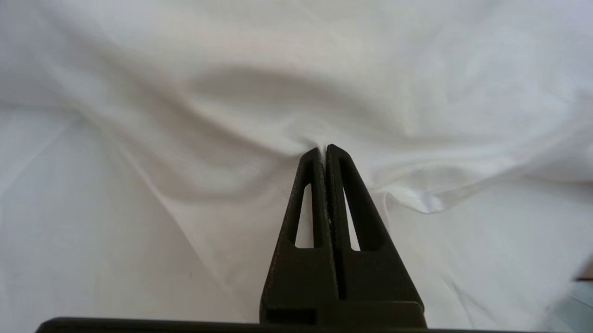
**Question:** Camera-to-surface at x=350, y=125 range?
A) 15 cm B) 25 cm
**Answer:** A

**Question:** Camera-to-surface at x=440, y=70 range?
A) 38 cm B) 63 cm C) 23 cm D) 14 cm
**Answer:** D

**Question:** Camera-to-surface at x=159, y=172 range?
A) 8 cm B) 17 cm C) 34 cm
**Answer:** B

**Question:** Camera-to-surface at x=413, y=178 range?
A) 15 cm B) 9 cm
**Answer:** A

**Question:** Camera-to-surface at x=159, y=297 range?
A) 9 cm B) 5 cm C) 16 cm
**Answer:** C

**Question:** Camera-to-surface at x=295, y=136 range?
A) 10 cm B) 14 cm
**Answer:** B

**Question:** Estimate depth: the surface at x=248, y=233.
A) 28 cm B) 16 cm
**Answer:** B

